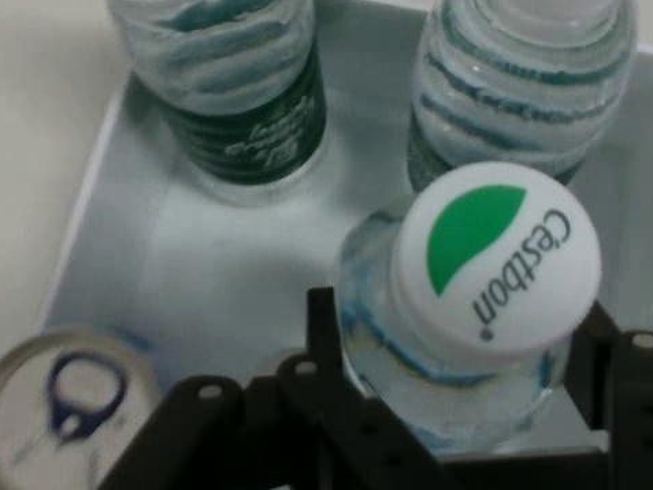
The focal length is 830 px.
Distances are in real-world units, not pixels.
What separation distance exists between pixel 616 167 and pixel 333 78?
12.4 centimetres

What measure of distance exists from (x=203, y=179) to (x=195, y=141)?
4.8 cm

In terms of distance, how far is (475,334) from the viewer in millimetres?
135

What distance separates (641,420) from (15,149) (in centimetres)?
31.8

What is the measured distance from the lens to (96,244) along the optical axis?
0.955ft

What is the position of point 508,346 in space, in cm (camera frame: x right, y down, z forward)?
(2.9, 1.6, 13.5)

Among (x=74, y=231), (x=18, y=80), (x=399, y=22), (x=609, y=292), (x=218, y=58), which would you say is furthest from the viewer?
(x=18, y=80)

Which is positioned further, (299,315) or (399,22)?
(299,315)

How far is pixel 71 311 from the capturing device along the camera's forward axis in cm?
28.4

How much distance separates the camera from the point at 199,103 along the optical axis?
252 millimetres

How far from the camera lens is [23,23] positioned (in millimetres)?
386

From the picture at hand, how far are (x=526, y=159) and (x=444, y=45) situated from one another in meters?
0.043

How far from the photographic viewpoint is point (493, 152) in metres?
0.241

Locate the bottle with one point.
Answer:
(498, 258)

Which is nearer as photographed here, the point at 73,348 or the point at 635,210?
the point at 73,348

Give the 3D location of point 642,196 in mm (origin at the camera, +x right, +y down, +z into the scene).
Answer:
(119, -19, 317)

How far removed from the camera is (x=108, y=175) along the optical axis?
28.7cm

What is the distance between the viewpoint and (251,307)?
342 millimetres
